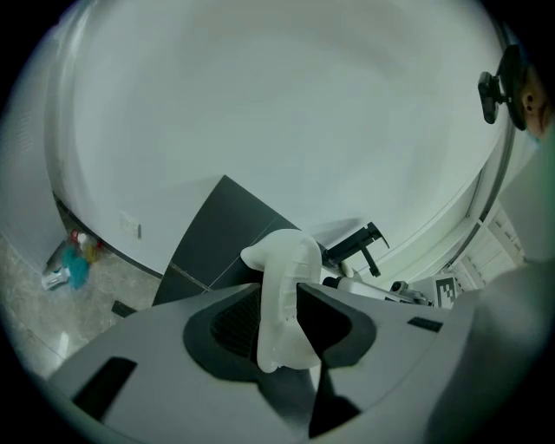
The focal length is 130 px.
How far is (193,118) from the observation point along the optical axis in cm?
17.6

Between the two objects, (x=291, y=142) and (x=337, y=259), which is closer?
(x=291, y=142)

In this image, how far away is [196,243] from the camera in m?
0.138

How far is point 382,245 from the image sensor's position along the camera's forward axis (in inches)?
20.16

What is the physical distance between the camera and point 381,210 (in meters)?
0.368

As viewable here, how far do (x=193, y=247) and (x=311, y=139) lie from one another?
0.267m

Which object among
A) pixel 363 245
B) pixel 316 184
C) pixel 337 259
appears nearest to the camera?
pixel 316 184

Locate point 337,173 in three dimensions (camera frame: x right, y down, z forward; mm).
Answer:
(136, -110, 280)

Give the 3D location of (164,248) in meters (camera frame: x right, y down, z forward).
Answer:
(-0.405, 0.097, 0.370)

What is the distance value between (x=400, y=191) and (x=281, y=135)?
0.401m

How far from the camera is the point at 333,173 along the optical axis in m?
0.277

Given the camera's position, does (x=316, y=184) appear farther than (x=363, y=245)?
No

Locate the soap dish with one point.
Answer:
(281, 261)

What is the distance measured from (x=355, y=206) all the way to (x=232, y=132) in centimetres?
35.7

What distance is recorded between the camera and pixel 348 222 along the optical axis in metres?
0.384

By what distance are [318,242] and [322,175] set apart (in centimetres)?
23.3

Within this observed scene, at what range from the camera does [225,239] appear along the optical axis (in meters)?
0.174

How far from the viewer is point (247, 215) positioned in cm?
24.0
